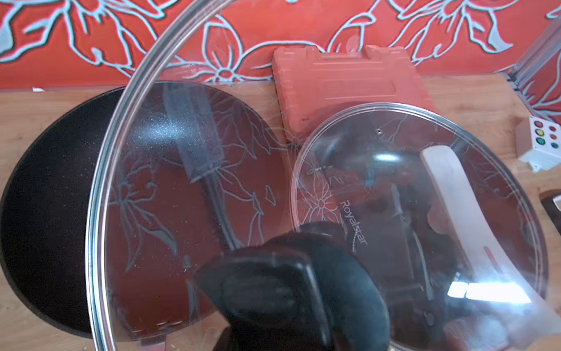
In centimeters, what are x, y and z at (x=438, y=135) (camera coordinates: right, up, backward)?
(17.6, 4.0, -30.4)

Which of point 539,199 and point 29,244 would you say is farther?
point 539,199

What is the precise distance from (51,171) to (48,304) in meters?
0.154

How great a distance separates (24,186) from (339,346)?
1.316 ft

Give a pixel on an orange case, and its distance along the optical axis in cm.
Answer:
(347, 77), 50.0 cm

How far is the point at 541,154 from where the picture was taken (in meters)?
0.488

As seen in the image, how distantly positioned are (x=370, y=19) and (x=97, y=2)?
1.451 feet

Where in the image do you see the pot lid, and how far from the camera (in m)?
(351, 35), 0.526 m

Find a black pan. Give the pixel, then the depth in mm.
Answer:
[47,225], 322 mm

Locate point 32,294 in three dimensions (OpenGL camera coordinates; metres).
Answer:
(-0.252, -0.114, -0.275)

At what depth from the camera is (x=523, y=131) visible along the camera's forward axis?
0.518 metres

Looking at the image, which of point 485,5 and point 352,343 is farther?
point 485,5

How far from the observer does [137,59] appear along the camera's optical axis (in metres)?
0.477

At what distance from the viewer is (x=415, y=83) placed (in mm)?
500

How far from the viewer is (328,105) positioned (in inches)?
18.13

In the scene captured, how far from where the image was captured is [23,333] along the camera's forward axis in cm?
33.1

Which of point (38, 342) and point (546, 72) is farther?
point (546, 72)

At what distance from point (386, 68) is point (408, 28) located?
9.8 cm

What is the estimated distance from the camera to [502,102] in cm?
56.7

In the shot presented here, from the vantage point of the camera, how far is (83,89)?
0.499m
